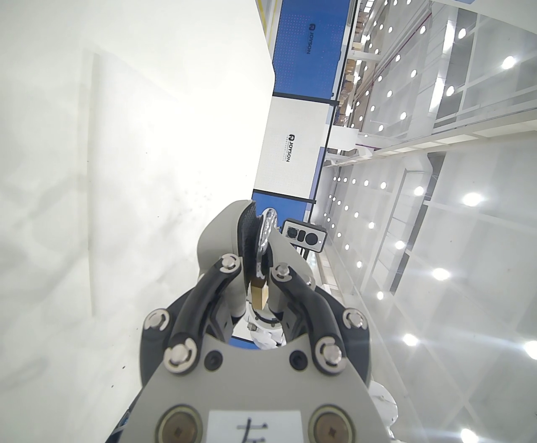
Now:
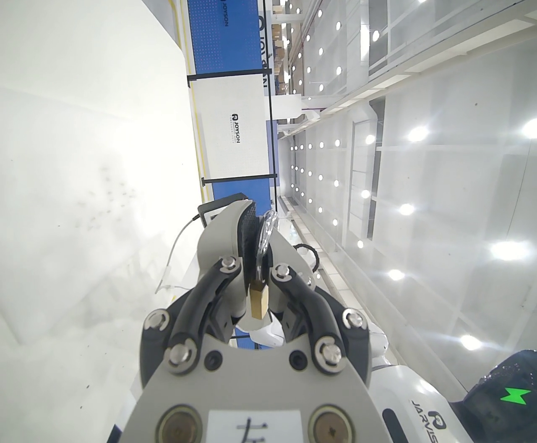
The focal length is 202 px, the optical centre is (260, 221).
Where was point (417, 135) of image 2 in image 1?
[471, 199]
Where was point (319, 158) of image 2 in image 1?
[360, 195]
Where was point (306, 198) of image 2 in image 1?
[336, 231]
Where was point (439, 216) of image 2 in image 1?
[474, 291]
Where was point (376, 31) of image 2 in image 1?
[451, 86]
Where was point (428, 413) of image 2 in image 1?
out of view
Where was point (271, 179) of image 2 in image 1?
[308, 204]
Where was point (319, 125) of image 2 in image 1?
[369, 163]
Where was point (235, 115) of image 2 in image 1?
[292, 136]
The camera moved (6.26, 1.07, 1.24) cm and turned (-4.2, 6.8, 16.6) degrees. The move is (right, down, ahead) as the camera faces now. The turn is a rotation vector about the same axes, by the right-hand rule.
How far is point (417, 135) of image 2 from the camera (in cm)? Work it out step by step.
Same point in image 1: (471, 199)
Lens distortion: too large to triangulate
Depth ≈ 346.4 cm
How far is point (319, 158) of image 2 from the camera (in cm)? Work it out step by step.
Same point in image 1: (360, 195)
Lens distortion: small
Corrected for the turn = (360, 195) rotated by (4.2, -6.8, -16.6) degrees = (320, 158)
Shift in x = 320 - 319 = 1 px, too small to triangulate
Depth ≈ 657.3 cm
